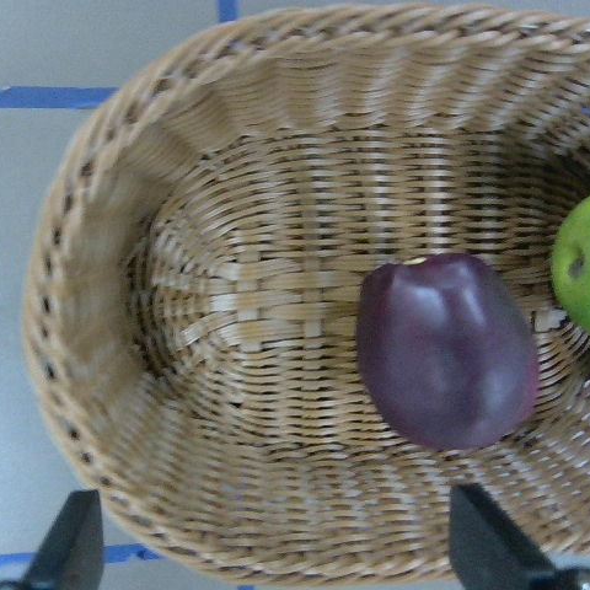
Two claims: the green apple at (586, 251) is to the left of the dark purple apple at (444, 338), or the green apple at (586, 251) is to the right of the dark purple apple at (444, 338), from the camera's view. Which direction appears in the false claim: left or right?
Left

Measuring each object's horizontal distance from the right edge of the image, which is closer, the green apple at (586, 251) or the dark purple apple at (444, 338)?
The green apple

